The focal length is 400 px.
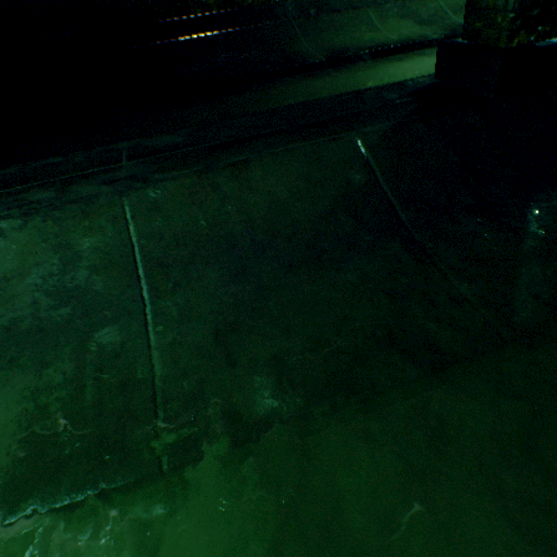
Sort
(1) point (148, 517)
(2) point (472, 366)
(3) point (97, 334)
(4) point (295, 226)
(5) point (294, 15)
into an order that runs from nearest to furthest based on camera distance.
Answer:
(1) point (148, 517), (2) point (472, 366), (3) point (97, 334), (4) point (295, 226), (5) point (294, 15)

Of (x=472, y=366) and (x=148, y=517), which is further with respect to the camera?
(x=472, y=366)

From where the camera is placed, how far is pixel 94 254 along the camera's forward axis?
187 cm

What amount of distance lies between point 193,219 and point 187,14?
5468 millimetres

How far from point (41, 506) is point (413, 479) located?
1116 millimetres

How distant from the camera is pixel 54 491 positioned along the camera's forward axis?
1241 millimetres

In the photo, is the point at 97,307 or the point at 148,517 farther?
the point at 97,307

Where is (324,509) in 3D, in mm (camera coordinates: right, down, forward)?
(142, 697, 1186)

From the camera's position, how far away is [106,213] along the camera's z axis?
6.41ft

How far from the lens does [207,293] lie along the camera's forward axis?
176 centimetres

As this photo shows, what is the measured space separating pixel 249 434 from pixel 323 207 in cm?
115

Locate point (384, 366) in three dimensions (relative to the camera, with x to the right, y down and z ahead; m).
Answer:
(0.38, 0.32, 1.40)

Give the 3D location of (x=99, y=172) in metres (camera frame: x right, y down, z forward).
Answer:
(-0.98, -0.58, 2.26)

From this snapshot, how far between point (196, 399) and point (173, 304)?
1.56 feet

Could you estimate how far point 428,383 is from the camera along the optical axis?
1.40 m

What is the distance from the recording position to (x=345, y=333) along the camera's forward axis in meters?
1.53

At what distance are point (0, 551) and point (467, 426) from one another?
1500 mm

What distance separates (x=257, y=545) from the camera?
1143mm

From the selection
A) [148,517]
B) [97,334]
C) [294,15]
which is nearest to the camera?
[148,517]

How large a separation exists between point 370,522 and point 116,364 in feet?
3.45

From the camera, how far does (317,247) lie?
1.87 m

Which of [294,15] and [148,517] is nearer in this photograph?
[148,517]

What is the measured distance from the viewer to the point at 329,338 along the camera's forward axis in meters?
1.52
